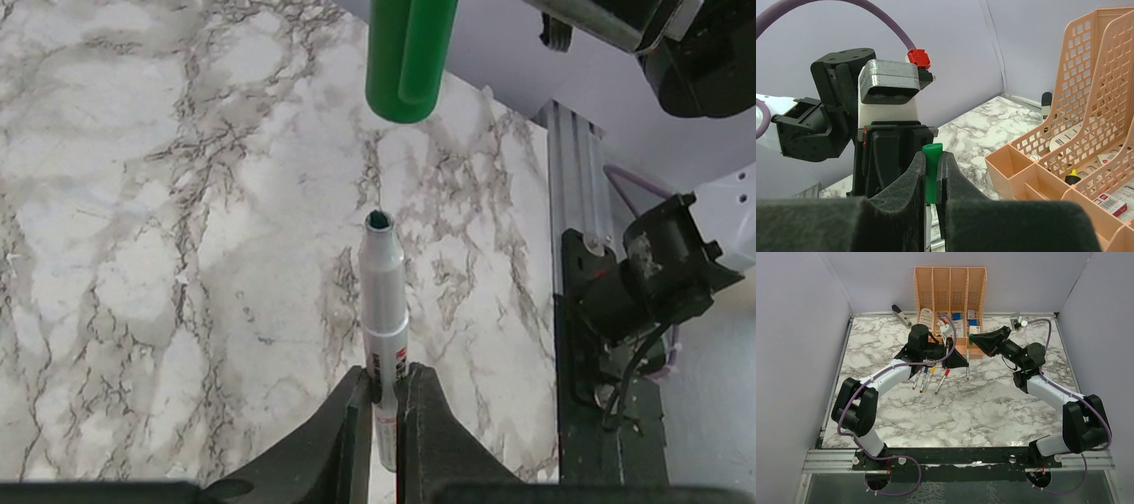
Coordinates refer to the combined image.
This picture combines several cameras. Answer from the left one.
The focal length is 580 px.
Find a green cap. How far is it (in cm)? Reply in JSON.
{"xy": [413, 24], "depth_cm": 7.0}
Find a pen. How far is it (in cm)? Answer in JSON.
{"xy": [384, 294], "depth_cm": 10.6}
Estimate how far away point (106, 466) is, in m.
0.30
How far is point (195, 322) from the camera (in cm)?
35.9
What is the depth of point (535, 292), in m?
0.54
